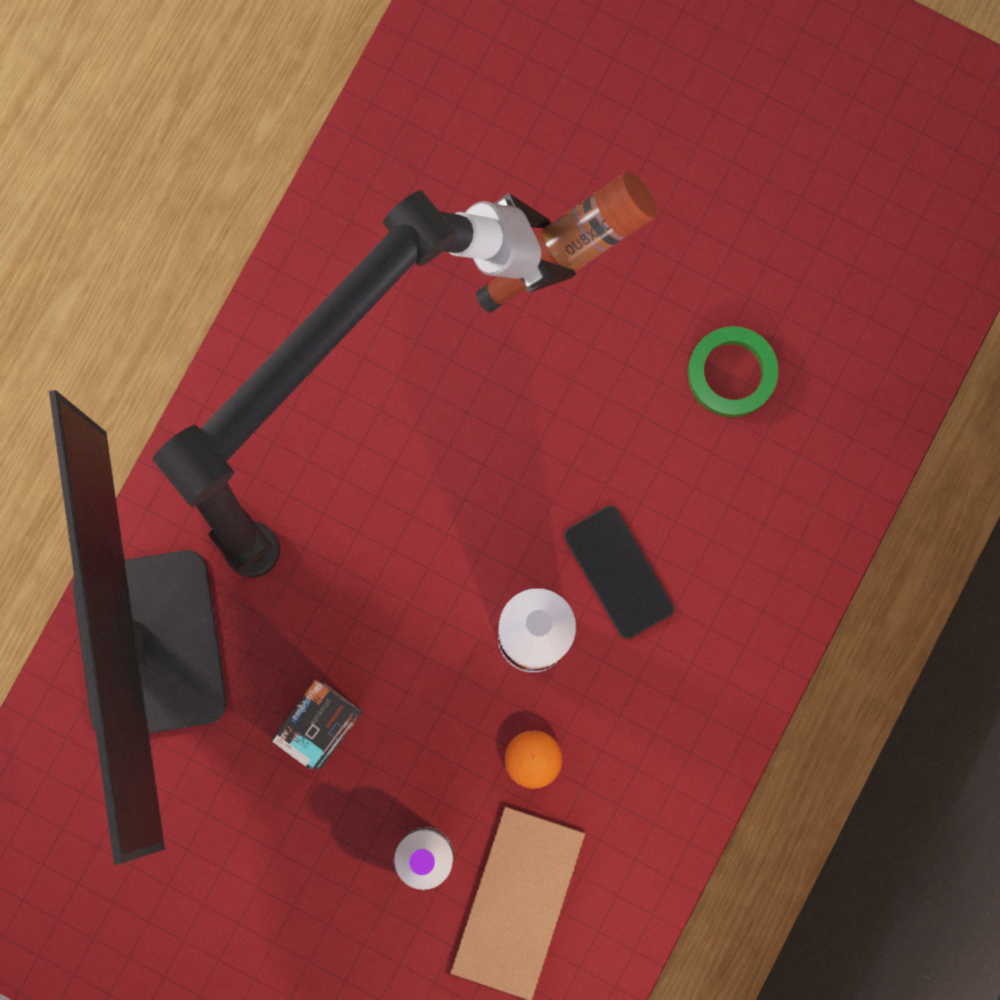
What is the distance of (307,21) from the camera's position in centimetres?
368.3

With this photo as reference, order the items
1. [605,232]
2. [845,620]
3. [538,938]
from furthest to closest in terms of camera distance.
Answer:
[845,620] > [538,938] > [605,232]

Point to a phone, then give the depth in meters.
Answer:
(618,572), 2.719 meters

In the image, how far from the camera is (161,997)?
2664 mm

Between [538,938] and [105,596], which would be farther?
[538,938]

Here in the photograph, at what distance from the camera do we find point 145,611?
2.708m

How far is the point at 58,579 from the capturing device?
357.2 cm

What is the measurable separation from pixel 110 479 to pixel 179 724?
13.11 inches

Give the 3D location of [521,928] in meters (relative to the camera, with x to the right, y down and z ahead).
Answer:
(0.026, 0.526, 2.656)

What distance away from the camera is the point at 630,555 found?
2.722m

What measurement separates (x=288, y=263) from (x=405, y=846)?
761 millimetres

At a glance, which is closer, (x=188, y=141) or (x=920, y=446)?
(x=920, y=446)

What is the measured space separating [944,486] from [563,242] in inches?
55.07

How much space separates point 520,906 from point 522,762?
18.1cm

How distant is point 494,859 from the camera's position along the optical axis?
2665 millimetres

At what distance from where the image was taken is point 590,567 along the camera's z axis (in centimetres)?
272.0

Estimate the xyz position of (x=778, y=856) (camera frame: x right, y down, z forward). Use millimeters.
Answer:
(455, 582, 3529)

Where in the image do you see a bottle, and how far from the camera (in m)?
(583,233), 2.388 m

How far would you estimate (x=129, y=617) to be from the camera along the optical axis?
2.551m
